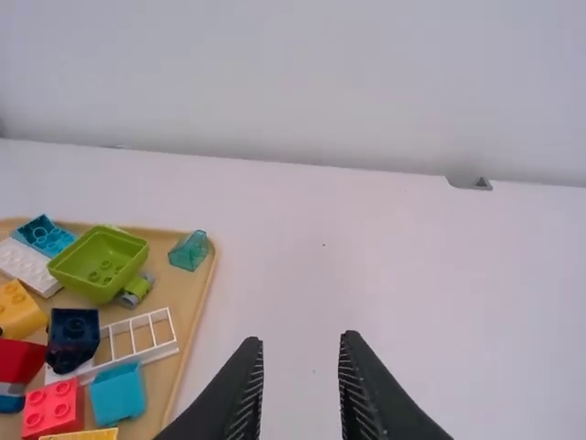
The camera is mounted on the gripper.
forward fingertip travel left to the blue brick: 27 centimeters.
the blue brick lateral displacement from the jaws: Left by 28 centimeters.
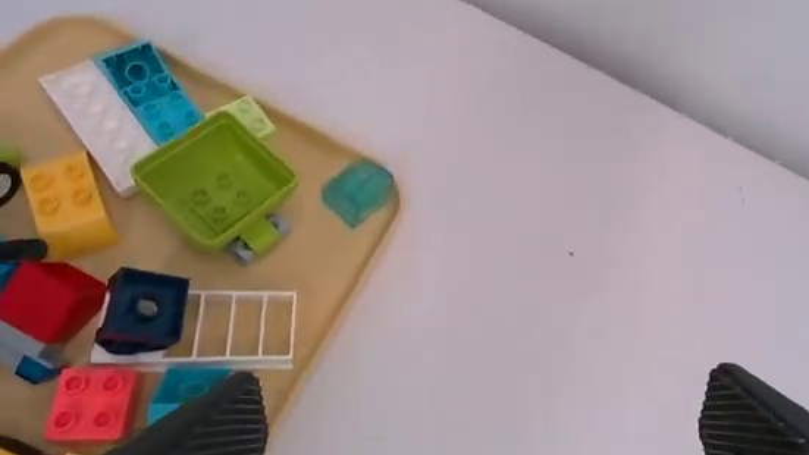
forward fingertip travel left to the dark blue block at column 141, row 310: 15 centimeters.
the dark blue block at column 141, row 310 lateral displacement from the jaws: Left by 16 centimeters.
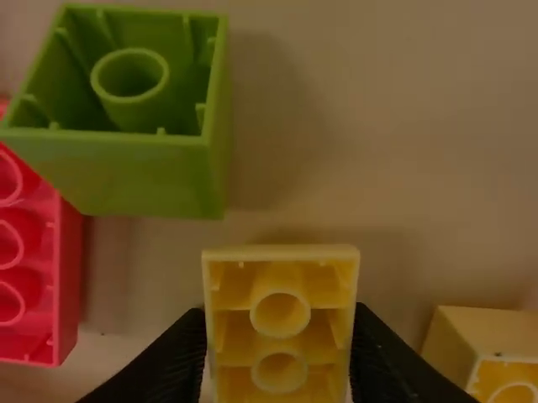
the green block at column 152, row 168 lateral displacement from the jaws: Left by 2 centimeters.
